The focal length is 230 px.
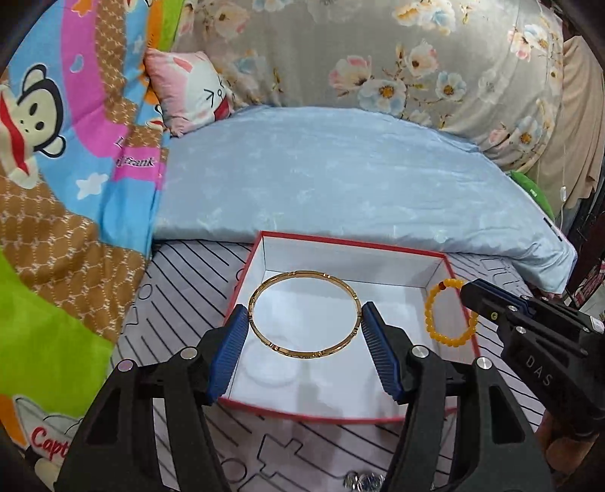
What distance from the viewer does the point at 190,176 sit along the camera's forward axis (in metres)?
0.41

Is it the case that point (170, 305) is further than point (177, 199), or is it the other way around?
point (177, 199)

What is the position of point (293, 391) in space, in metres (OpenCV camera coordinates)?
(-0.009, 0.137, 0.189)

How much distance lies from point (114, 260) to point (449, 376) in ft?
1.29

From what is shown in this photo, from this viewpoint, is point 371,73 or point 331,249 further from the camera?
point 371,73

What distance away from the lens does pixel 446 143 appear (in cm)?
84.4

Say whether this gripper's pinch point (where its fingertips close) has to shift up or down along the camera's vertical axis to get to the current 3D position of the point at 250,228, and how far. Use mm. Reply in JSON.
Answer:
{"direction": "up", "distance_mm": 59}

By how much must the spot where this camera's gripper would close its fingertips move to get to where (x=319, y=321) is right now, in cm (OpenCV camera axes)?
(1.9, 4.9, 11.9)

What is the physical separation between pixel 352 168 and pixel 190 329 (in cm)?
42.9

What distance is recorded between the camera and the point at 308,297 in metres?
0.27

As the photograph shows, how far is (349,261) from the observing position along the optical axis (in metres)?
0.27

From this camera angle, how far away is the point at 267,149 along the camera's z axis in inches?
20.68

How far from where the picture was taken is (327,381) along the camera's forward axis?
0.650 feet

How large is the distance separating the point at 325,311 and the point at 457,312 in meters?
0.15

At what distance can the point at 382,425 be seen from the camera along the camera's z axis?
0.528ft

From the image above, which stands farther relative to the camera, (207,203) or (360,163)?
(360,163)

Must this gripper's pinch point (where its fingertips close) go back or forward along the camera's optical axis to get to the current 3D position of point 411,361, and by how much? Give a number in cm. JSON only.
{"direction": "back", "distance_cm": 6.2}

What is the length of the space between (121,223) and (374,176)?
48.1 cm

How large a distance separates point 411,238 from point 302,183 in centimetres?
20.9

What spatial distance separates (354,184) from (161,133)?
48.1 centimetres

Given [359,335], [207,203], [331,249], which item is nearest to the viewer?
[359,335]

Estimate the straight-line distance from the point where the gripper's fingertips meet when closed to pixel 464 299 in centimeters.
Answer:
12.0

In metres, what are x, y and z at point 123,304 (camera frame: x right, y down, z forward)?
(-0.249, 0.081, 0.245)

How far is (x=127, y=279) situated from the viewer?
0.845ft

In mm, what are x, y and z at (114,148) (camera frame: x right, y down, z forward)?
(-364, -188, 309)

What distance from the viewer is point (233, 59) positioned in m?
0.70

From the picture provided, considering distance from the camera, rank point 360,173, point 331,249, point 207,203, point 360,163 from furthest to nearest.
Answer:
point 360,163
point 360,173
point 207,203
point 331,249
